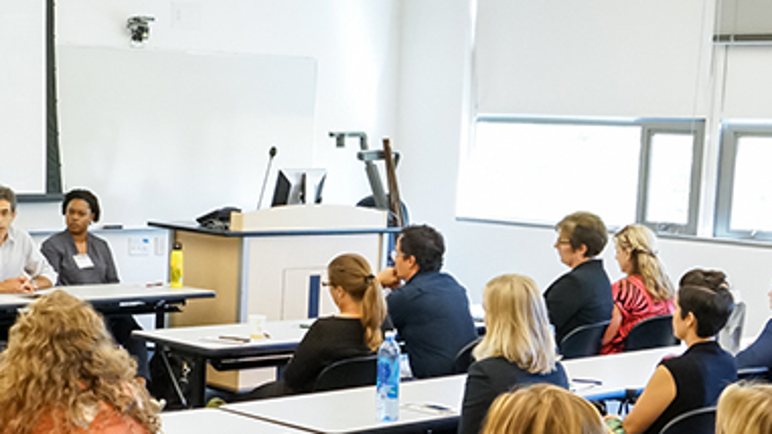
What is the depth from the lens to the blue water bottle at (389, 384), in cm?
499.6
